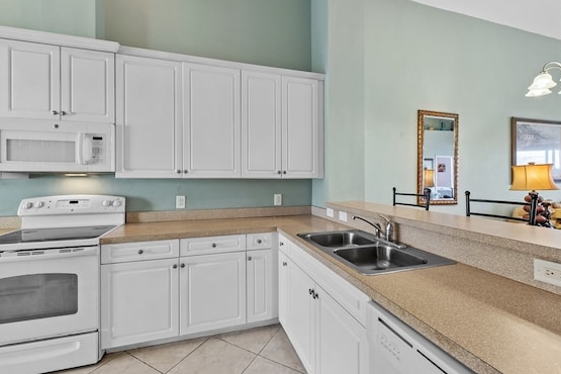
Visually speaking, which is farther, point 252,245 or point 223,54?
point 223,54

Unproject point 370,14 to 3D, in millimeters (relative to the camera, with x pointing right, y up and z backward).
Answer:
(1156, 2221, -3638)

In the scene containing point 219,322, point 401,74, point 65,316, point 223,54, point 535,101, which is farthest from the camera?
point 535,101

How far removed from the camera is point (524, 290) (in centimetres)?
107

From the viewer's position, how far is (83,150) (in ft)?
6.94

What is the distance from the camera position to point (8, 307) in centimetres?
178

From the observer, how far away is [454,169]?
4.05 metres

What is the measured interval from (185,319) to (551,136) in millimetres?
6148

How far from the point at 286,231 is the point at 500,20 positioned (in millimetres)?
4716

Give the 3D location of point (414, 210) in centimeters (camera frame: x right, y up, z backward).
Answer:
(96, -17, -207)

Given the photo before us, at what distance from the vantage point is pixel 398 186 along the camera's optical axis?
3.83 metres

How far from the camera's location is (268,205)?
9.90ft

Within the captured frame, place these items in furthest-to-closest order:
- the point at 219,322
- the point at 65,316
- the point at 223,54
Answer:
the point at 223,54
the point at 219,322
the point at 65,316

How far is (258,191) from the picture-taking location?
2.98m

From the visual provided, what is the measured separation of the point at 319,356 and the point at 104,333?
1499 mm

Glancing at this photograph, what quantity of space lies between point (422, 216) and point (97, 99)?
8.05ft

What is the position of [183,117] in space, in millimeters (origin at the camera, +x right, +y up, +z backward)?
(-826, 590, -2401)

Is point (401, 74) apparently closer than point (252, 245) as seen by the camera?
No

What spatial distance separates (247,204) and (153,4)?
82.2 inches

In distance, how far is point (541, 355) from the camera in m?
0.69

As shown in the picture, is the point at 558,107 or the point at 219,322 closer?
the point at 219,322

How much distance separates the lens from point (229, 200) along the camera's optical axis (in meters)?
2.88

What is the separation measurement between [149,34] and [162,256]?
201 cm
